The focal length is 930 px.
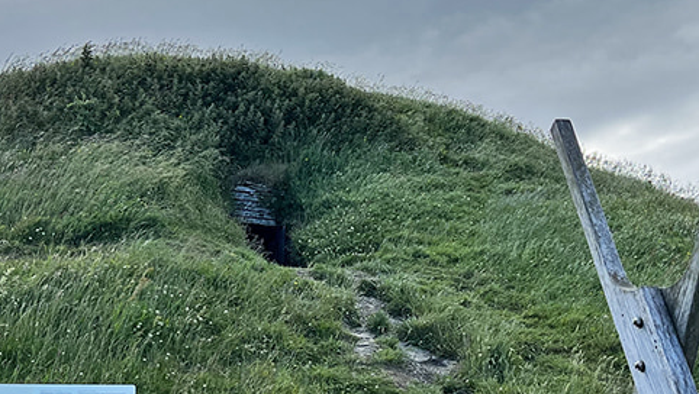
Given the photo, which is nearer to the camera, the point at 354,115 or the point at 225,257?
the point at 225,257

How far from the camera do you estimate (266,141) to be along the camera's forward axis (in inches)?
740

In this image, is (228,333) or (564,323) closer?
(228,333)

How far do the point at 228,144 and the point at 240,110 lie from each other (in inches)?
48.2

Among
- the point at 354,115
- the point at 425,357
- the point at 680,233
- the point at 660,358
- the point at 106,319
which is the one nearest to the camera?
the point at 660,358

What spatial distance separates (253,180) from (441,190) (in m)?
3.53

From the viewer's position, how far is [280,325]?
9327mm

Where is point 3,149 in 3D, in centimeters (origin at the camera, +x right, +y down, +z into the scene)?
(-566, -76, 1486)

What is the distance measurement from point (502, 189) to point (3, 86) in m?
10.1

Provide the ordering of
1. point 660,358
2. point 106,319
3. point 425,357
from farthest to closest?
point 425,357 > point 106,319 > point 660,358

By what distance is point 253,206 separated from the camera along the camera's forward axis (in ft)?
55.6

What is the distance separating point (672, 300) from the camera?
3463mm

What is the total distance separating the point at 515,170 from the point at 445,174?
5.09ft

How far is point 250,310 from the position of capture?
9.49 m

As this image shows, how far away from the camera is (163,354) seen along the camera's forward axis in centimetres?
803

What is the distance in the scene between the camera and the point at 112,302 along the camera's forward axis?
864cm

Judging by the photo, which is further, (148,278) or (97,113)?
(97,113)

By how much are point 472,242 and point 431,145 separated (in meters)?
5.84

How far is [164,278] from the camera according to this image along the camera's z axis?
9.57 meters

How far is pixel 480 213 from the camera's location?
52.2ft

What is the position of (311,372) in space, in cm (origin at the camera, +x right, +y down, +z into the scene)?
(-36, 159, 853)

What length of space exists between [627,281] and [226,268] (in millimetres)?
7141

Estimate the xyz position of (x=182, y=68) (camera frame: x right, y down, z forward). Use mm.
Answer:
(-3668, -2799, 19980)
